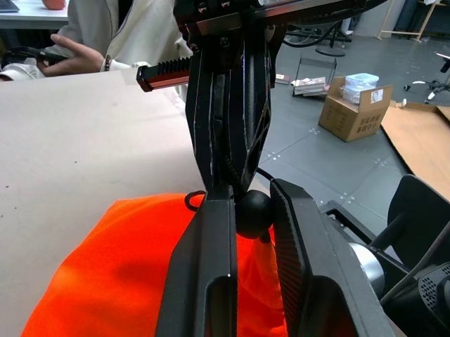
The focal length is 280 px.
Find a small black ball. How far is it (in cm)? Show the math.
Location: (252, 210)
Edges: (254, 190), (254, 238)
Span in pixels = 238 - 190 = 48 px
Real span ≈ 1.7 cm
Depth = focal length * real span / span in pixels = 280 * 1.7 / 48 = 9.9 cm
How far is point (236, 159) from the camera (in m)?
0.10
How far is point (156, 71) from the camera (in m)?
0.18
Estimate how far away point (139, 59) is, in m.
0.71
